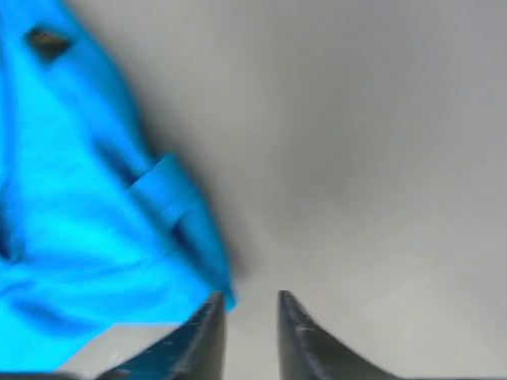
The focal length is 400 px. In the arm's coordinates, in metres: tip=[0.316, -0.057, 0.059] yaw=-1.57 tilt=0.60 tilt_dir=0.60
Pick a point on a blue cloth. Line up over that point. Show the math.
Blue cloth: pixel (74, 232)
Going straight down, the gripper lands at: (286, 253)
Offset right in the picture ~ -0.114 m
Offset up in the picture ~ 0.000 m
Picture right, in the arm's axes = (cos(yaw), sin(yaw)) = (cos(-1.57), sin(-1.57)) = (0.001, -1.000)
Picture up, in the arm's axes = (-sin(yaw), cos(yaw)) = (1.000, 0.001)
Move = offset right * picture right + offset up * picture up = -0.114 * (0.001, -1.000) + 0.000 * (1.000, 0.001) = (0.000, 0.114) m
Target = tip + move = (0.316, -0.057) + (0.000, 0.114) = (0.316, 0.057) m
Length of the move = sqrt(0.000**2 + 0.114**2) = 0.114 m
Lined up before the move (within 0.02 m)? 0.114 >= 0.02, so no
